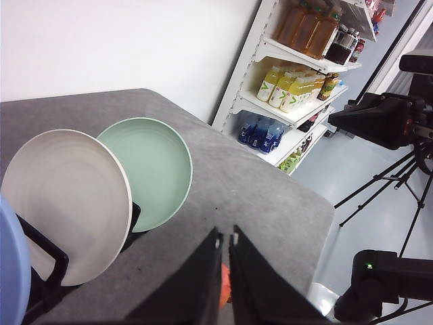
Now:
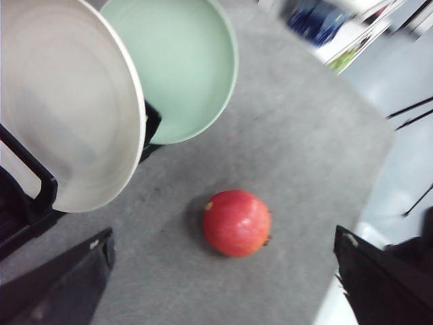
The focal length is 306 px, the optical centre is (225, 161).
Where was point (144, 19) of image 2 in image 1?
[125, 146]
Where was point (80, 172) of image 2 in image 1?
[81, 255]
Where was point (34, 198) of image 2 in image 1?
[47, 278]
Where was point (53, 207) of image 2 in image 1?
[62, 284]
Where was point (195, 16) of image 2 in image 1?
[161, 140]
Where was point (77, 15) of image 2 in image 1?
[86, 147]
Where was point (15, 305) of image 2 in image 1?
on the gripper
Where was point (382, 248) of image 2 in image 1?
[335, 302]
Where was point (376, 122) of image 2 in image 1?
[316, 203]
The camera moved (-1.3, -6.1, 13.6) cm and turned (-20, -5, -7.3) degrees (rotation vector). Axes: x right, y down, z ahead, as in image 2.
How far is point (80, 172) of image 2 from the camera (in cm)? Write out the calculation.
Match in image 1: (81, 255)
Lens distortion: small
Without the rotation = (81, 255) rotated by (20, 5, 7.3) degrees = (113, 128)
Shift in y = 128 - 172 = -44 px
Pixels from centre = 128 - 161 = -33 px
Depth = (focal length · move down - pixels from centre · move ahead) / shift = (306 · (-6.1) - (-33) · 13.6) / (-44) = (-1866.6 - (-448.8)) / (-44) = -1417.8 / (-44) = 32.2 cm
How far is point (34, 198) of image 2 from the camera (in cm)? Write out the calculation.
Match in image 1: (47, 278)
Lens distortion: small
Without the rotation = (47, 278) rotated by (20, 5, 7.3) degrees = (84, 144)
Shift in y = 144 - 198 = -54 px
Pixels from centre = 144 - 161 = -17 px
Depth = (focal length · move down - pixels from centre · move ahead) / shift = (306 · (-6.1) - (-17) · 13.6) / (-54) = (-1866.6 - (-231.2)) / (-54) = -1635.4 / (-54) = 30.3 cm
